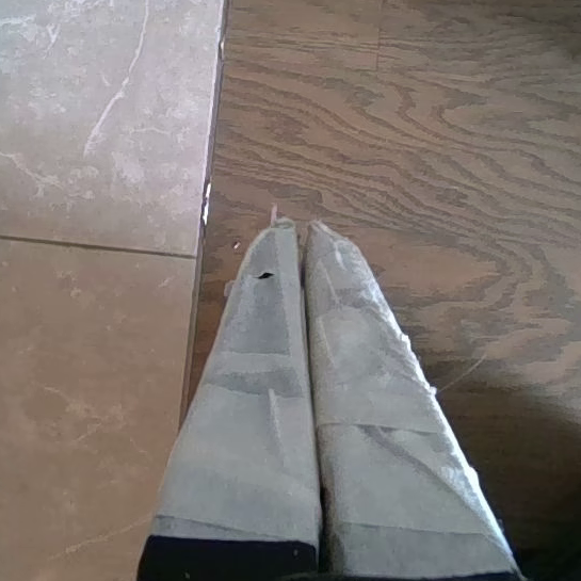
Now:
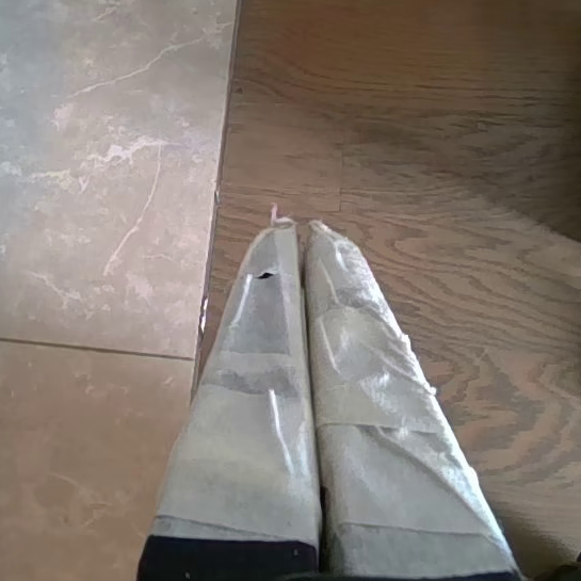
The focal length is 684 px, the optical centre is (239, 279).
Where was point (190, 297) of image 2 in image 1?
[189, 182]
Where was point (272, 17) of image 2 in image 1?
out of view
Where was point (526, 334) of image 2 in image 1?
out of view
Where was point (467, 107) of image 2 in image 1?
out of view
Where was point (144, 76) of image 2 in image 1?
out of view
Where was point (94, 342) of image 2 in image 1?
[77, 237]
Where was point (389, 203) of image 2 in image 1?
[440, 58]
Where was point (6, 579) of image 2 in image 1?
out of view
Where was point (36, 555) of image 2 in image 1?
[28, 471]
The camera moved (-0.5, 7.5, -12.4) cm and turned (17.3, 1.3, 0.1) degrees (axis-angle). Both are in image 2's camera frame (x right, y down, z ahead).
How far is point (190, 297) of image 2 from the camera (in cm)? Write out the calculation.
In image 1: (189, 182)
Lens distortion: small
Without the rotation = (189, 182) rotated by (-17.3, -1.3, -0.1) degrees = (173, 390)
Shift in y = 390 - 297 = 93 px
Pixels from centre = 390 - 279 = 111 px
Depth = (focal length * move down - pixels from centre * move ahead) / shift = (684 * 7.5 - 111 * (-12.4)) / 93 = (5130 - (-1376.4)) / 93 = 6506.4 / 93 = 70.0 cm
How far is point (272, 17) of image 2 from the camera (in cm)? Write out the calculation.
In image 1: out of view, so can't triangulate
Estimated depth ≈ 79.9 cm
